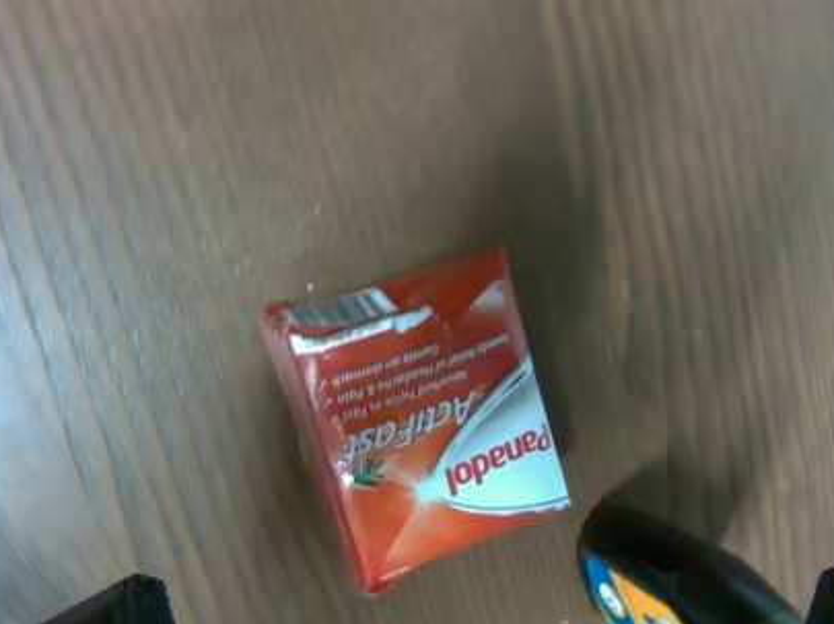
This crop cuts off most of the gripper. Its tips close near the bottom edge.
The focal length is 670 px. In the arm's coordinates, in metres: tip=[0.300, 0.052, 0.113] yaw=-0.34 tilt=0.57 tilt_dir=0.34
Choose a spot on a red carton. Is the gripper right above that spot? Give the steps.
Red carton: pixel (402, 367)
Going straight down, the gripper lands at: (305, 451)
Offset right in the image: about 0.023 m
Offset up in the image: about 0.025 m
Image right, in the arm's axes = (cos(yaw), sin(yaw)) = (cos(-0.34), sin(-0.34)) = (0.943, -0.333)
Image up, in the arm's axes = (-sin(yaw), cos(yaw)) = (0.333, 0.943)
Move = offset right * image right + offset up * image up = 0.023 * (0.943, -0.333) + 0.025 * (0.333, 0.943) = (0.030, 0.016) m
Target = tip + move = (0.300, 0.052) + (0.030, 0.016) = (0.330, 0.068) m
Length of the move = sqrt(0.030^2 + 0.016^2) = 0.034 m
Lined up (within 0.02 m)? 0.034 >= 0.02, so no
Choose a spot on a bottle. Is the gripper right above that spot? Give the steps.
Bottle: pixel (690, 606)
Going straight down, the gripper lands at: (305, 451)
Offset right in the image: about 0.104 m
Offset up in the image: about -0.047 m
Image right, in the arm's axes = (cos(yaw), sin(yaw)) = (cos(-0.34), sin(-0.34)) = (0.943, -0.333)
Image up, in the arm's axes = (-sin(yaw), cos(yaw)) = (0.333, 0.943)
Move = offset right * image right + offset up * image up = 0.104 * (0.943, -0.333) + (-0.047) * (0.333, 0.943) = (0.082, -0.079) m
Target = tip + move = (0.300, 0.052) + (0.082, -0.079) = (0.382, -0.027) m
Length of the move = sqrt(0.082^2 + (-0.079)^2) = 0.114 m
Lined up (within 0.02 m)? 0.114 >= 0.02, so no
